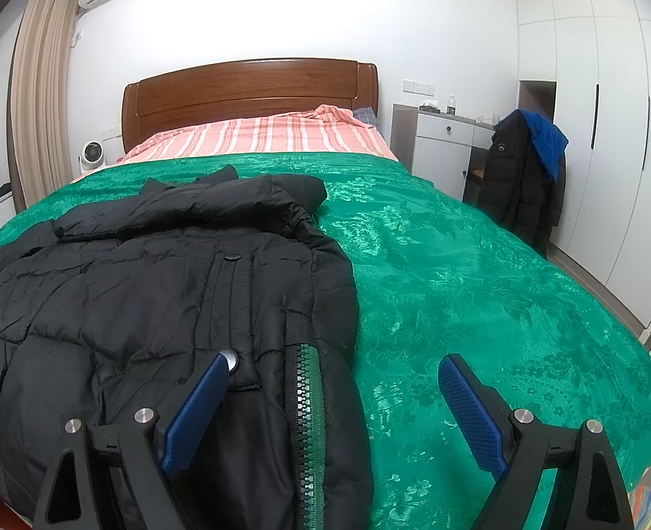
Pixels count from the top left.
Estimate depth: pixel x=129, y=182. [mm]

720 millimetres.

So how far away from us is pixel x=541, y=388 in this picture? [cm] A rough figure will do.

I'd estimate 16 centimetres.

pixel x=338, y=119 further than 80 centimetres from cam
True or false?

True

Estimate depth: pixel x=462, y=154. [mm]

Depth: 1622 millimetres.

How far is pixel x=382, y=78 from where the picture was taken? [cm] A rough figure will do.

The depth is 176 centimetres.

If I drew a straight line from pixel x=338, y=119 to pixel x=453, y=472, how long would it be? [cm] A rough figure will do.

It's about 184 centimetres.

